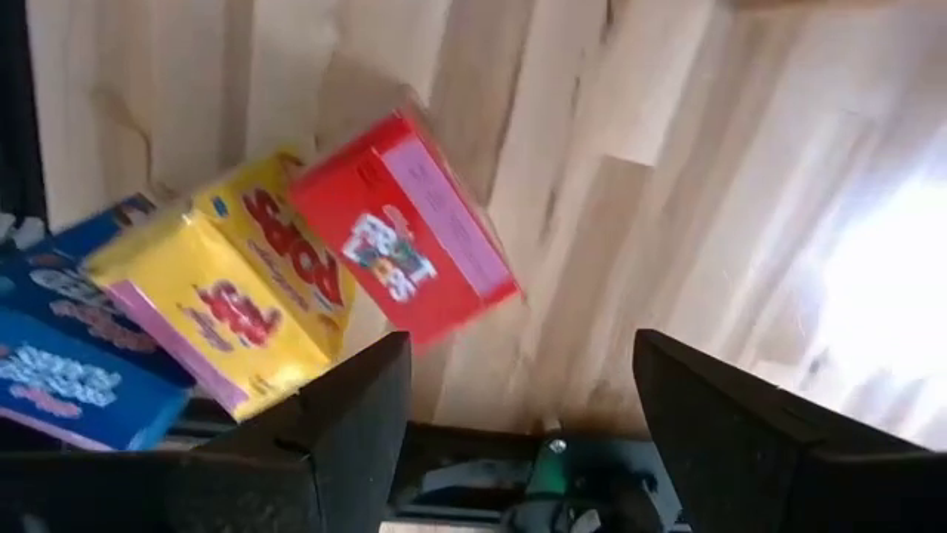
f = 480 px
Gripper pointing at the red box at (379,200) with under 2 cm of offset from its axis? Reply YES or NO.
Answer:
NO.
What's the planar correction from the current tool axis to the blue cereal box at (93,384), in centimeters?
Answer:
left 13.3 and down 3.1
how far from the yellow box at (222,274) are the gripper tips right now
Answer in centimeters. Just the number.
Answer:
9.5
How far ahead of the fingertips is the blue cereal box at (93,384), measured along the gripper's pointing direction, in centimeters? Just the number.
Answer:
3.0
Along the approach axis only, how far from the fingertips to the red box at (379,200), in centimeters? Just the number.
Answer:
4.4
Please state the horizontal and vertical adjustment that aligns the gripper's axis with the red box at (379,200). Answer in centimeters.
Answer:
left 4.1 and up 2.5
